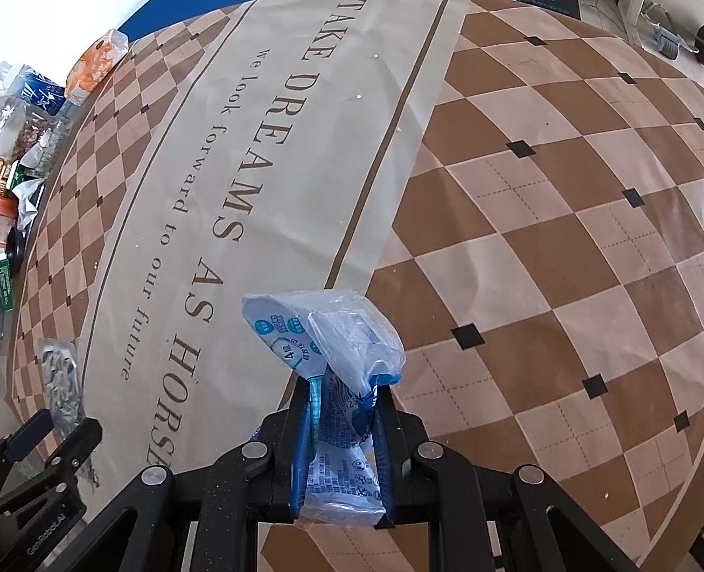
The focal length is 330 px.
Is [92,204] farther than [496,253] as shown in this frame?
Yes

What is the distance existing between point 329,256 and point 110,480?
32.6cm

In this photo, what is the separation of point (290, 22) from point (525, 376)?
0.376 metres

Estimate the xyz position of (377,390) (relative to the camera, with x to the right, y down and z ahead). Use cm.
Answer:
(0.8, 3.3, 10.2)

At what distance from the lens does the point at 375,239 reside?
198 mm

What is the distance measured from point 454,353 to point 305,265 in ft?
0.343

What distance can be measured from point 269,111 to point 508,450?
0.294m

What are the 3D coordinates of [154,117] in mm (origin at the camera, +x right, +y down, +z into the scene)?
(-222, -196, 295)

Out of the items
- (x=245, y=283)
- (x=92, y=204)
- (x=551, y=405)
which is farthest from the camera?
(x=92, y=204)

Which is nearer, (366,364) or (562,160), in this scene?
(366,364)

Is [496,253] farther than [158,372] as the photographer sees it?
No

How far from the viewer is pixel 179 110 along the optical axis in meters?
0.281

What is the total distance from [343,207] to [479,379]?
0.132m

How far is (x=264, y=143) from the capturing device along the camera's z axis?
0.773ft

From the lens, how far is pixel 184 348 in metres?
0.226

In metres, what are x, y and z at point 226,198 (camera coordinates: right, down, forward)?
(-0.096, -0.068, 0.237)

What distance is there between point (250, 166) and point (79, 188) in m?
0.310

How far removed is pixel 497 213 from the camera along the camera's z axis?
0.592 ft

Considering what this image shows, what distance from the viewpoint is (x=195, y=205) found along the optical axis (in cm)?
24.6

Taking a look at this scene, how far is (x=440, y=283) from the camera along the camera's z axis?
0.184m

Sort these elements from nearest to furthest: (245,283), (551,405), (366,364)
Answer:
(366,364) < (551,405) < (245,283)

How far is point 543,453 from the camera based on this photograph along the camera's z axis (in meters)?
0.150

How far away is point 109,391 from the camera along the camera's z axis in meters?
0.247
